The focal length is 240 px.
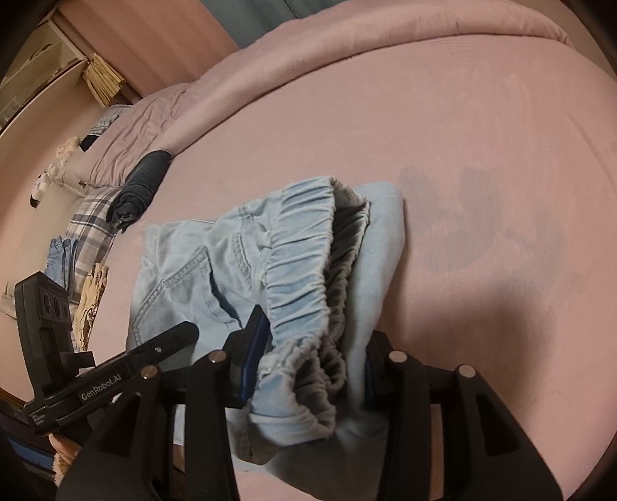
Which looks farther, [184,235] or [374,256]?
[184,235]

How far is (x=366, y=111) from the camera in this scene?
0.770ft

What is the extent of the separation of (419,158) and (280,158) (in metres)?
0.164

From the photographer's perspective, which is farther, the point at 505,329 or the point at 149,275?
the point at 149,275

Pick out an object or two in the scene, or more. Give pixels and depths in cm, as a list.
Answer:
- pants [185, 278]: 15.6 cm
- dark roll [142, 185]: 49.3 cm

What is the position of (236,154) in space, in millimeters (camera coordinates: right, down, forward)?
(-115, -158, 344)

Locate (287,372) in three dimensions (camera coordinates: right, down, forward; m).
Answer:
(-0.007, 0.038, 0.069)

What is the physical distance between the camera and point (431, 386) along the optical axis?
6.4cm

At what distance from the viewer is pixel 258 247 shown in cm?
13.7

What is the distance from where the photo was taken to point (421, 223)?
138 mm

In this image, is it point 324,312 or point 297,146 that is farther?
point 297,146

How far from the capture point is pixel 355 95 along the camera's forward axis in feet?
0.869

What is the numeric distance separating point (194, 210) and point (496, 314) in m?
0.368

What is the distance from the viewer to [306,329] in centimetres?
8.2

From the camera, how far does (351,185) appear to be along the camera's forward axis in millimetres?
190

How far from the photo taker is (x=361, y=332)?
0.094m

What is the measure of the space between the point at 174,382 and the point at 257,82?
57.0 centimetres

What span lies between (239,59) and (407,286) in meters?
1.071
